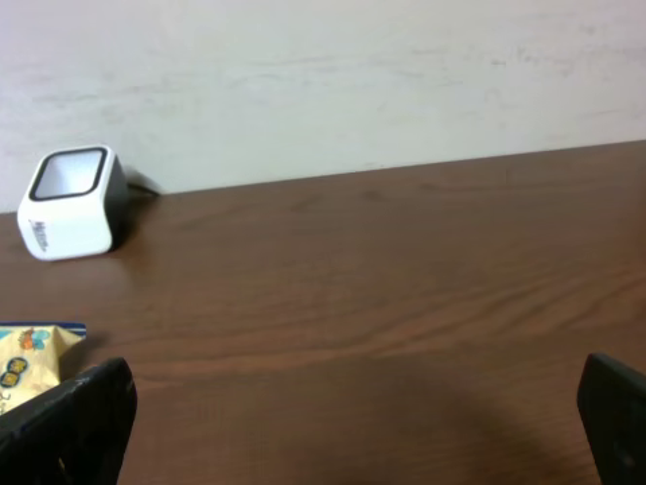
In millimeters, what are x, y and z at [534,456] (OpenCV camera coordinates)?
(121, 122, 240)

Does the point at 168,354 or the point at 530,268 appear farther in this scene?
the point at 530,268

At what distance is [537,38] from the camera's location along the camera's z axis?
519 mm

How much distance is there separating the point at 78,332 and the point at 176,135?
1.012ft

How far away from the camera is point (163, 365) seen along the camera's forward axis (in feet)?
1.102

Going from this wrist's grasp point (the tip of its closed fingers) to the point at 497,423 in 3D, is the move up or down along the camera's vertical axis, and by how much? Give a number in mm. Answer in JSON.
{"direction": "down", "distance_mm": 77}

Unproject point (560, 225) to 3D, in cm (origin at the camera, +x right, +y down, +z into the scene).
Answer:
(24.7, -1.7, 43.6)

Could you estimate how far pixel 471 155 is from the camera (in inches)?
23.43

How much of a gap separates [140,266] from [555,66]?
21.64 inches

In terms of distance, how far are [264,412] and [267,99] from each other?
1.275 feet

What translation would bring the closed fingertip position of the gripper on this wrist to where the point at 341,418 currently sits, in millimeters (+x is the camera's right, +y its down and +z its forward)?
(6, 78, 184)

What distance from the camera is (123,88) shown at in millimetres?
534

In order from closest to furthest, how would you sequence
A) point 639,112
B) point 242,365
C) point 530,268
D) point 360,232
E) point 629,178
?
point 242,365 < point 530,268 < point 360,232 < point 629,178 < point 639,112

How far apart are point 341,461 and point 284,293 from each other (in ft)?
0.554

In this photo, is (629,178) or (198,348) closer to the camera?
(198,348)

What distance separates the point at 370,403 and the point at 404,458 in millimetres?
43

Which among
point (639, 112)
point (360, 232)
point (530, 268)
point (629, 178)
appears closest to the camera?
point (530, 268)

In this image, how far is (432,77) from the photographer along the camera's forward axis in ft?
1.771

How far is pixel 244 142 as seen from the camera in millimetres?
573

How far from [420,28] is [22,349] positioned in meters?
0.500

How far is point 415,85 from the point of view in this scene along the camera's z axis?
1.784ft

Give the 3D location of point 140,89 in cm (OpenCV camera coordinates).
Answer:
(-21.8, -18.3, 53.6)

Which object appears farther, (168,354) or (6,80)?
(6,80)

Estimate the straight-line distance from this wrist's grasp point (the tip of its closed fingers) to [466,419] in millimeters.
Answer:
205

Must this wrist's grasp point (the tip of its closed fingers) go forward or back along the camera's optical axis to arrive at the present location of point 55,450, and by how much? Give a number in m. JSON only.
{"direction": "back", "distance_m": 0.022}

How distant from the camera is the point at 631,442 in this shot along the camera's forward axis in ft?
0.256

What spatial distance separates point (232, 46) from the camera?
51.5cm
